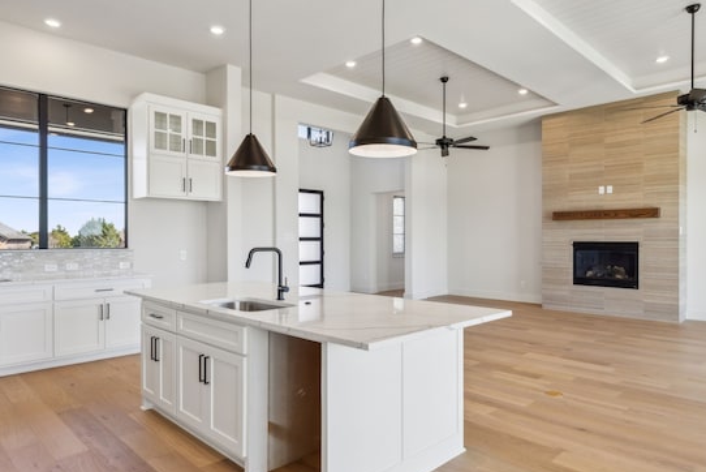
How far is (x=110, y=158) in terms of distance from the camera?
512cm

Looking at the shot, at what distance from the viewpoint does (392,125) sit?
2.52 m

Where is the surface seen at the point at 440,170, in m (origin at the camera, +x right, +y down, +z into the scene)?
(1.76, -1.31, 9.09)

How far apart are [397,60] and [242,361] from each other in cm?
441

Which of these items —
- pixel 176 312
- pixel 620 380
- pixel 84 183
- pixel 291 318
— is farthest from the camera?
pixel 84 183

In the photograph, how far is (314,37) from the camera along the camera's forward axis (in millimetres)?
4569

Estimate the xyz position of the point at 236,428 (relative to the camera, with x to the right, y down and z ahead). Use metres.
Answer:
(-0.60, 1.00, 2.37)

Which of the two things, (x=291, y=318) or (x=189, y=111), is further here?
(x=189, y=111)

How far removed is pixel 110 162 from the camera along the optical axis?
16.8 feet

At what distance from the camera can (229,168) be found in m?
3.54

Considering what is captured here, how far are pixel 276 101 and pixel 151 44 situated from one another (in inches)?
73.0

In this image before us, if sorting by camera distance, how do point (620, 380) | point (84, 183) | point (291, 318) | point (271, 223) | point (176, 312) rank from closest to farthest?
point (291, 318) < point (176, 312) < point (620, 380) < point (84, 183) < point (271, 223)

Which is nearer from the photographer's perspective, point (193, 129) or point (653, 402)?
point (653, 402)

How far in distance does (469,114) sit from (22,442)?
24.2 feet

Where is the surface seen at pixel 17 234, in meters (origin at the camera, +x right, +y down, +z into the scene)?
(-3.26, -0.02, 4.53)

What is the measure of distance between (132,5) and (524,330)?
5473 mm

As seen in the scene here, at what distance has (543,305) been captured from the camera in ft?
24.4

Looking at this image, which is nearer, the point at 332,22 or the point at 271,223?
the point at 332,22

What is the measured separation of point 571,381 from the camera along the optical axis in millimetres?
3816

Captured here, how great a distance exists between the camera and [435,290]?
893cm

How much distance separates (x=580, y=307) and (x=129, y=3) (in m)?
6.95

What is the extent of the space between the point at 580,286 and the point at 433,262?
8.95 feet

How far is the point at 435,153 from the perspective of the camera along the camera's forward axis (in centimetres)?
894
